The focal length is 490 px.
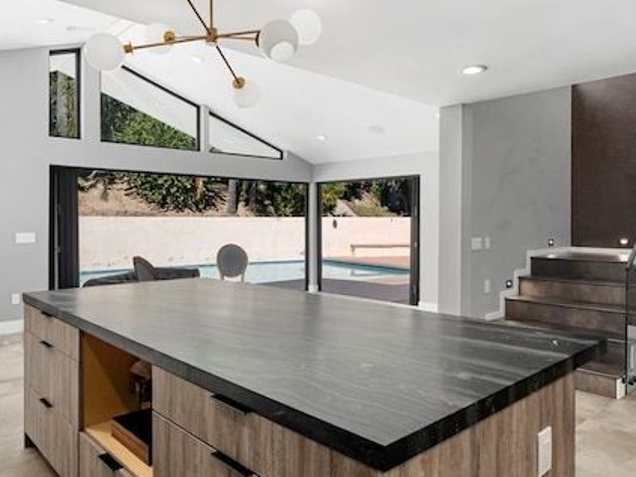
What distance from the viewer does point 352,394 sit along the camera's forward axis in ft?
3.42

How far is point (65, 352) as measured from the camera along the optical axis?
6.83 feet

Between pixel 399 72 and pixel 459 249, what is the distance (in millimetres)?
1853

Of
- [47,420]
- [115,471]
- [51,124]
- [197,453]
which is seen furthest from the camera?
[51,124]

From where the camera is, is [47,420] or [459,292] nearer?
[47,420]

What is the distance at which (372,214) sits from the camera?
8.90 meters

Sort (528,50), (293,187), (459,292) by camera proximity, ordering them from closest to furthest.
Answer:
(528,50) < (459,292) < (293,187)

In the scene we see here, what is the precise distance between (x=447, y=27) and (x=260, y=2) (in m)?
1.12

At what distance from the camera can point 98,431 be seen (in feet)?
6.44

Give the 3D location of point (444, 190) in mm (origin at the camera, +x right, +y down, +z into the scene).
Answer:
(1259, -481, 4957)

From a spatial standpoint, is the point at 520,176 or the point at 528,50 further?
the point at 520,176

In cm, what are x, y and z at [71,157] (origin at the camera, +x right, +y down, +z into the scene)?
(-315, -103, 620)

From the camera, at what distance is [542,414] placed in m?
1.25

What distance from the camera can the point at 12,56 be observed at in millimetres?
5640

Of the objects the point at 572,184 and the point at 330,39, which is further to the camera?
the point at 572,184

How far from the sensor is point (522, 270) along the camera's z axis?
5.46 m

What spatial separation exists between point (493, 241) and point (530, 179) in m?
0.99

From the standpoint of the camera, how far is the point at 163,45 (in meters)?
2.75

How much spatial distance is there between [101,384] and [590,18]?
3167 mm

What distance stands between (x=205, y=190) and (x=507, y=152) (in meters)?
5.11

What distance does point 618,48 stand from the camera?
329cm

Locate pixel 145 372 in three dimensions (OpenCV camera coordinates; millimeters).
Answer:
(-732, 565, 2063)

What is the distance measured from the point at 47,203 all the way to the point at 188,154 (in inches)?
88.2
